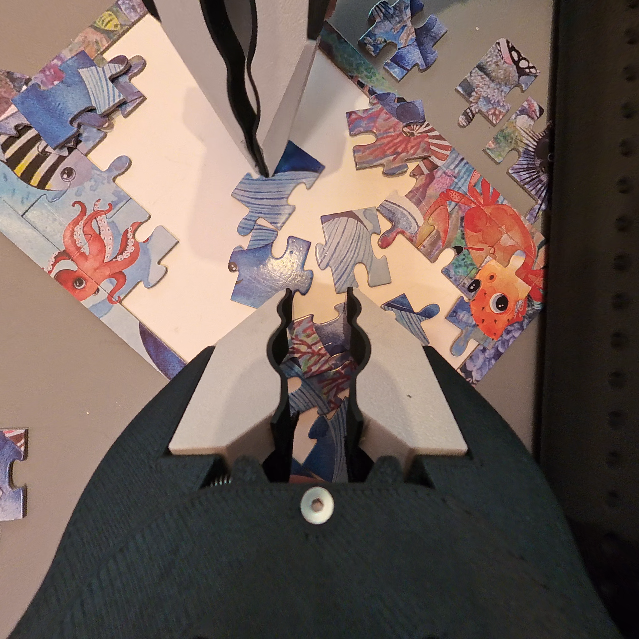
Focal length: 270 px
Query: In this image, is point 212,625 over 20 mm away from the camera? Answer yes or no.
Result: Yes
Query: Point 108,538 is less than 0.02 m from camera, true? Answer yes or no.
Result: No
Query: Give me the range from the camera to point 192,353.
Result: It's roughly 14.8 cm from the lens.
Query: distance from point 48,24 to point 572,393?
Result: About 34.8 cm.
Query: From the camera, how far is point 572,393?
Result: Point 572,393 sits about 14.7 cm away.
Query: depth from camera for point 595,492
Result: Somewhere near 14.2 cm.
